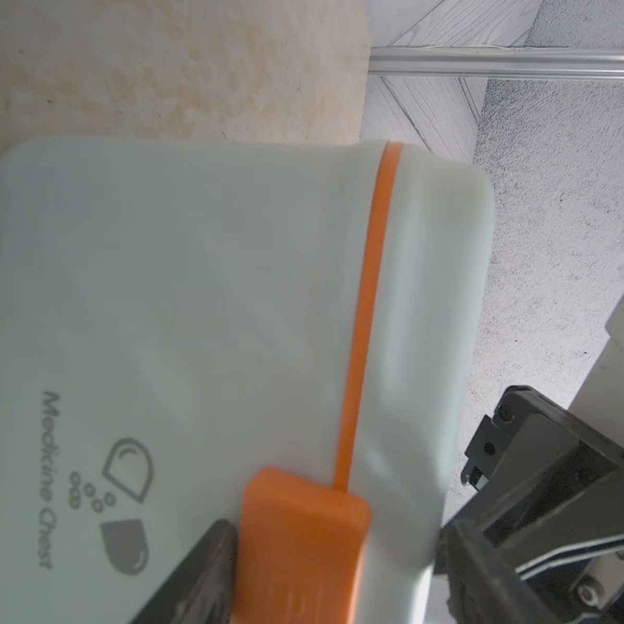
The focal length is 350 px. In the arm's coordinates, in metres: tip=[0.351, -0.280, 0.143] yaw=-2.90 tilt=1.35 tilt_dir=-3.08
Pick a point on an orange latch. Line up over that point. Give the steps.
Orange latch: pixel (303, 544)
Going straight down, the gripper lands at: (90, 463)
Offset right in the image ~ -0.013 m (measured in the arm's xy plane; from this camera angle, the point appears right of the landing spot)
Offset up in the image ~ 0.015 m (measured in the arm's xy plane; from this camera angle, the point appears below the landing spot)
Image right, in the arm's axes = (cos(yaw), sin(yaw)) = (cos(-2.90), sin(-2.90)) = (-0.971, -0.239)
Image up, in the arm's axes = (-sin(yaw), cos(yaw)) = (0.239, -0.971)
Move = offset right * image right + offset up * image up = -0.013 * (-0.971, -0.239) + 0.015 * (0.239, -0.971) = (0.016, -0.011) m
Goal = tip + move = (0.351, -0.280) + (0.016, -0.011) = (0.367, -0.291) m
Length of the move = sqrt(0.016**2 + (-0.011)**2) = 0.019 m
Lined up before moving (within 0.02 m)? 0.019 < 0.02, so yes
